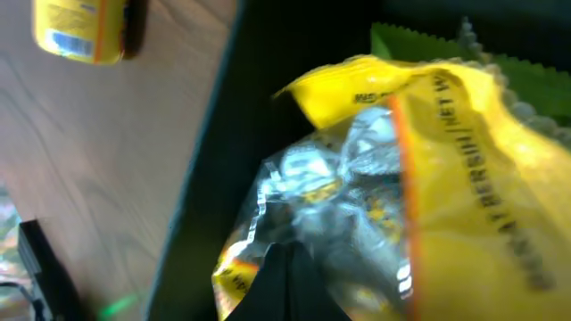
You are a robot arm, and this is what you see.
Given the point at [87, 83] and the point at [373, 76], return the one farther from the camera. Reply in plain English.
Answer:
Between the point at [87, 83] and the point at [373, 76], the greater distance from the camera belongs to the point at [87, 83].
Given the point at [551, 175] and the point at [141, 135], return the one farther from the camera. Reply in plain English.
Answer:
Between the point at [551, 175] and the point at [141, 135], the greater distance from the camera belongs to the point at [141, 135].
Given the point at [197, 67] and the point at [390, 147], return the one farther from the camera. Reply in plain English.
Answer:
Between the point at [197, 67] and the point at [390, 147], the greater distance from the camera belongs to the point at [197, 67].
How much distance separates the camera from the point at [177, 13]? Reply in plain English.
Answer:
The point at [177, 13] lies at roughly 7.8 inches from the camera.
